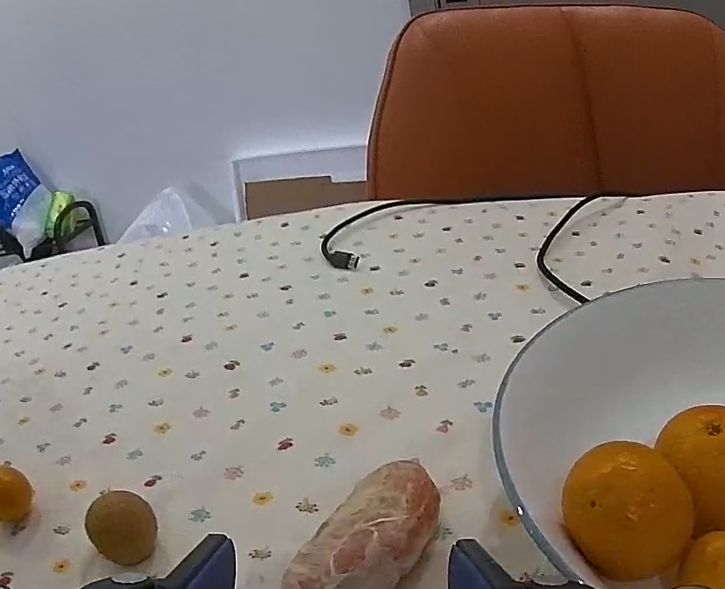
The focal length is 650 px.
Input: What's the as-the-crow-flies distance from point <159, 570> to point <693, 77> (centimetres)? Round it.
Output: I'd say 63 centimetres.
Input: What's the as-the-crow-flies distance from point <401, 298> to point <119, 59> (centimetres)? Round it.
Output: I'd say 157 centimetres.
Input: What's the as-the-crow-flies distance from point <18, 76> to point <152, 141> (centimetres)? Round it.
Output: I'd say 49 centimetres.
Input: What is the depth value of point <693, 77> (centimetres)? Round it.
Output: Its depth is about 57 centimetres.
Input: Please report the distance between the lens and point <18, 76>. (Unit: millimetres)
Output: Maybe 1671 millimetres.
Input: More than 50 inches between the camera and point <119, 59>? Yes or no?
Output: Yes
